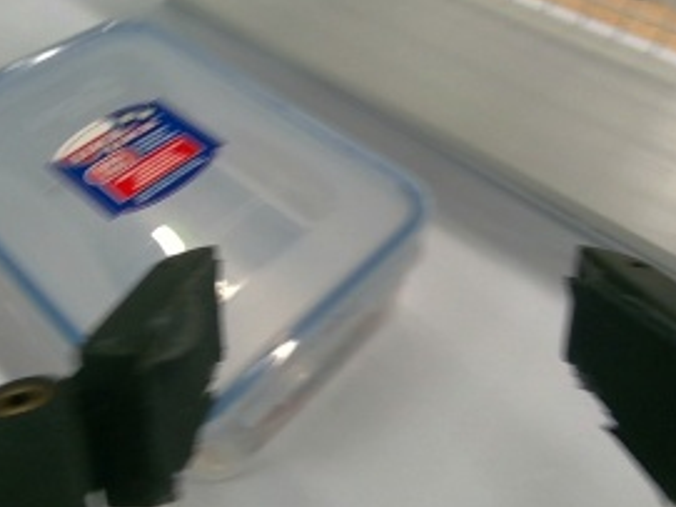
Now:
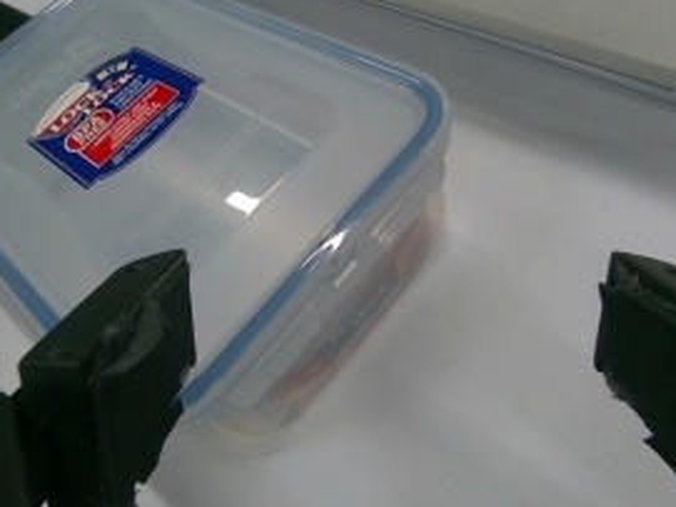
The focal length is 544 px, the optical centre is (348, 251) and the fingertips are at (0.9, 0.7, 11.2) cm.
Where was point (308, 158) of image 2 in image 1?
[305, 237]
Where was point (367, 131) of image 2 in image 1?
[360, 218]
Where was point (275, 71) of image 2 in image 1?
[284, 152]
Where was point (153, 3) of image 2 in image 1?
[171, 64]
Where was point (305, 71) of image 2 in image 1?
[309, 157]
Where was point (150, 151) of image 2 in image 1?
[171, 198]
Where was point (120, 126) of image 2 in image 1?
[144, 168]
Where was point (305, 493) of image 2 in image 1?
out of view
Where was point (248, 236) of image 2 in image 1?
[244, 300]
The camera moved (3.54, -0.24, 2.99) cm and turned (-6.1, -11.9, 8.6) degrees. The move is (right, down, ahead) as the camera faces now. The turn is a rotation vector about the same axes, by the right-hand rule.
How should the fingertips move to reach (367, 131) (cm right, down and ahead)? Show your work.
Match in image 1: (360, 218)
Lens distortion: small
With the camera's turn undone = (360, 218) rotated by (6.1, 11.9, -8.6) degrees = (466, 147)
Parallax in x = 466 - 367 = 99 px
Pixels from centre = 466 - 348 = 118 px
Depth = (focal length * move right - pixels from centre * move ahead) / parallax = (544 * 3.54 - 118 * 2.99) / 99 = (1925.76 - 352.82) / 99 = 1572.94 / 99 = 15.9 cm
Right of the camera = (x - centre x) * depth / focal length = (367 - 348) * 15.9 / 544 = 0.6 cm
Down from the camera = (y - centre y) * depth / focal length = (131 - 251) * 15.9 / 544 = -3.5 cm
From the fingertips = (right, down, depth) - fingertips = (0.6, -3.5, 15.9) - (0.9, 0.7, 11.2) = (-0.3, -4.2, 4.7) cm
Is that point where the fingertips would close? no
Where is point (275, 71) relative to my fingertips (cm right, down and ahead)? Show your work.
Match in image 1: (284, 152)
Lens distortion: small
With the camera's turn undone = (284, 152) rotated by (6.1, 11.9, -8.6) degrees = (378, 94)
Parallax in x = 378 - 275 = 103 px
Pixels from centre = 378 - 348 = 30 px
Depth = (focal length * move right - pixels from centre * move ahead) / parallax = (544 * 3.54 - 30 * 2.99) / 103 = (1925.76 - 89.7) / 103 = 1836.06 / 103 = 17.8 cm
Right of the camera = (x - centre x) * depth / focal length = (275 - 348) * 17.8 / 544 = -2.4 cm
Down from the camera = (y - centre y) * depth / focal length = (71 - 251) * 17.8 / 544 = -5.9 cm
From the fingertips = (right, down, depth) - fingertips = (-2.4, -5.9, 17.8) - (0.9, 0.7, 11.2) = (-3.3, -6.6, 6.6) cm
Is that point where the fingertips would close? no
